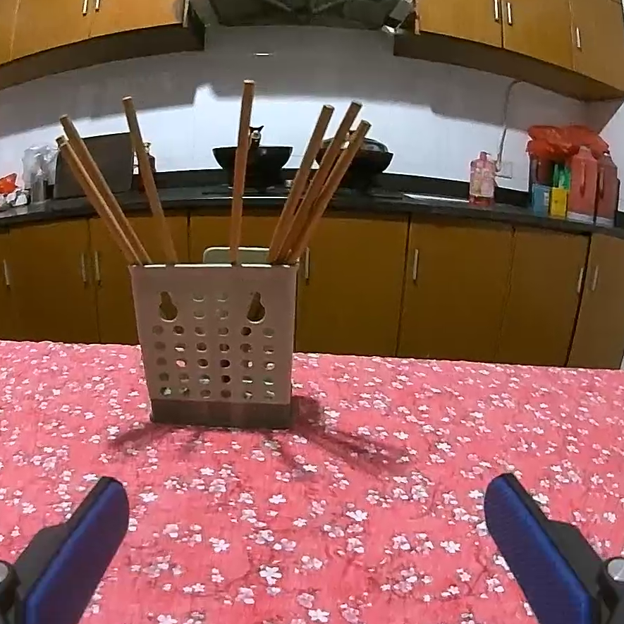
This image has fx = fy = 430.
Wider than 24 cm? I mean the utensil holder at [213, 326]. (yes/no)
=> No
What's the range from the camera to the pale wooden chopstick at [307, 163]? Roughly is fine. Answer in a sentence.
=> The distance from the camera to the pale wooden chopstick at [307, 163] is 26 cm.
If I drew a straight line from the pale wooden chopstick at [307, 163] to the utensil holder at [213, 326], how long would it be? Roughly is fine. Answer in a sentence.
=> The 3D distance between the pale wooden chopstick at [307, 163] and the utensil holder at [213, 326] comes to 15 cm.
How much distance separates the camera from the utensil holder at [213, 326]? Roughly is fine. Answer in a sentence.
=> The distance from the camera to the utensil holder at [213, 326] is 34 cm.
